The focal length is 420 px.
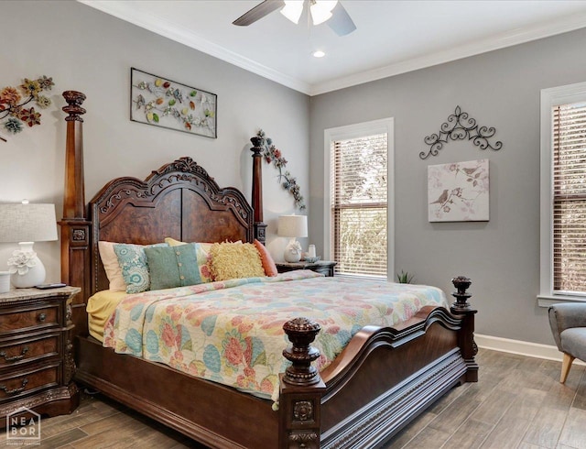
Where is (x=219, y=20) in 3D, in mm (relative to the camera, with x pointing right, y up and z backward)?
(-665, 1837, -3748)

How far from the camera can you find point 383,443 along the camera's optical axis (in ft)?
7.04

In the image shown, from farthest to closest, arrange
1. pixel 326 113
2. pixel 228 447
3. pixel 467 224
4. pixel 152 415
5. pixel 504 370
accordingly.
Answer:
1. pixel 326 113
2. pixel 467 224
3. pixel 504 370
4. pixel 152 415
5. pixel 228 447

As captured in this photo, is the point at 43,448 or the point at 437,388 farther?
the point at 437,388

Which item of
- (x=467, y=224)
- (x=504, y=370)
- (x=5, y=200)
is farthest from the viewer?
(x=467, y=224)

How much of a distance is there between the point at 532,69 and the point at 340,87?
214 centimetres

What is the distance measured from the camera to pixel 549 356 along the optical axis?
3764mm

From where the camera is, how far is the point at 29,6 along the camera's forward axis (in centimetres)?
299

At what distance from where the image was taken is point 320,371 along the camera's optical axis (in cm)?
189

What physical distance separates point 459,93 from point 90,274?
3926mm

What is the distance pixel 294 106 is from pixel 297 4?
2.81m

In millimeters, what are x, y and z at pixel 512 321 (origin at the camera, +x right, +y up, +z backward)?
(2116, -932, -4012)

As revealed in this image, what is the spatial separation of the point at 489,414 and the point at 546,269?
1.80m

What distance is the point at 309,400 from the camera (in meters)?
1.66

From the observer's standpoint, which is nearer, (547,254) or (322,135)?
(547,254)

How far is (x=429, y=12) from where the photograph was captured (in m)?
3.60

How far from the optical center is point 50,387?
2.62 meters

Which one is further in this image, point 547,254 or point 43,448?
point 547,254

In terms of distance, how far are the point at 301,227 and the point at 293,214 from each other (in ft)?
1.43

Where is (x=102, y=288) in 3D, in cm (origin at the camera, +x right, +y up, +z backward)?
(-148, -49, -322)

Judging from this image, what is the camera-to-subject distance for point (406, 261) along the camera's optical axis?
4.73 metres

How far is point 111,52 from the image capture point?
3.47m

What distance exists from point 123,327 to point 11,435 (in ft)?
2.62
